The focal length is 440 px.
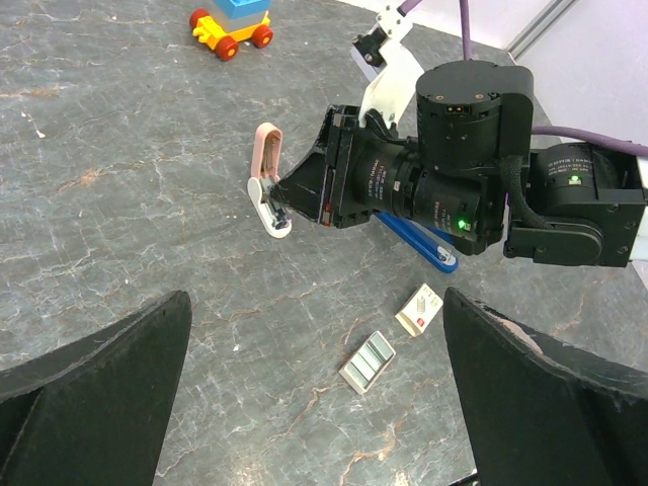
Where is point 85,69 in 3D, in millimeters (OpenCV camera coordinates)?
(-240, -175, 435)

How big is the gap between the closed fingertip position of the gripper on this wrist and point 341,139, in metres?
0.215

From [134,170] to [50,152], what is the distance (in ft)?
0.228

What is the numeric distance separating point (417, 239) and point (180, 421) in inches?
12.82

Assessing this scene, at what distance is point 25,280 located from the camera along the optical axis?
0.325 meters

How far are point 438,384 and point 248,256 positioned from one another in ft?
0.773

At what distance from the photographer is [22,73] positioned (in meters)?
0.403

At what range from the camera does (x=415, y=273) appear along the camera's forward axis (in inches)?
20.16

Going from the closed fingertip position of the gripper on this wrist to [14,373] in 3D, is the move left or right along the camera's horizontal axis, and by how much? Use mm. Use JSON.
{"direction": "left", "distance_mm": 54}

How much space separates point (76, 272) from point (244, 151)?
0.703 ft

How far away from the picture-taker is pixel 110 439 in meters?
0.091

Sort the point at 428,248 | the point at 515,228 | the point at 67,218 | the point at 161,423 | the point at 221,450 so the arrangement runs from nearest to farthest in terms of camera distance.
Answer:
the point at 161,423 → the point at 515,228 → the point at 221,450 → the point at 67,218 → the point at 428,248

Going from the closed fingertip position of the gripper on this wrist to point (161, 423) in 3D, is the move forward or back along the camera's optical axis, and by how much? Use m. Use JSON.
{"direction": "back", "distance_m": 0.029}

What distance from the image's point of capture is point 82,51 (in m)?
0.444

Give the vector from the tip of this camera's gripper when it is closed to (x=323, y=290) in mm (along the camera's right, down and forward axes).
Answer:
(2, 29, 293)

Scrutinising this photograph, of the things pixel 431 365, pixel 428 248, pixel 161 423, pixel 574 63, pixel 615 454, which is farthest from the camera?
pixel 574 63

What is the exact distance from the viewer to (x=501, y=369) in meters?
0.101

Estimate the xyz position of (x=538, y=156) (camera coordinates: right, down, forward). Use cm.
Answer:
(15.1, -6.1, 30.8)

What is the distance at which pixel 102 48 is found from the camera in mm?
458

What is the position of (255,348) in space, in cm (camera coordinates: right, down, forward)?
(-6.0, 9.3, 38.3)

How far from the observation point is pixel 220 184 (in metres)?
0.445

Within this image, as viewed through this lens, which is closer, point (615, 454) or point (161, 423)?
point (615, 454)

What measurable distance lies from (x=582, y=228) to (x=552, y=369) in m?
0.224

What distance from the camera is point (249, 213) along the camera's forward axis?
0.445 metres

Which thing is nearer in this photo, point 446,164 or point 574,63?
point 446,164

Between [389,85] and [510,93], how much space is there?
4.56 inches

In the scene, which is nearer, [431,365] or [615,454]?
[615,454]
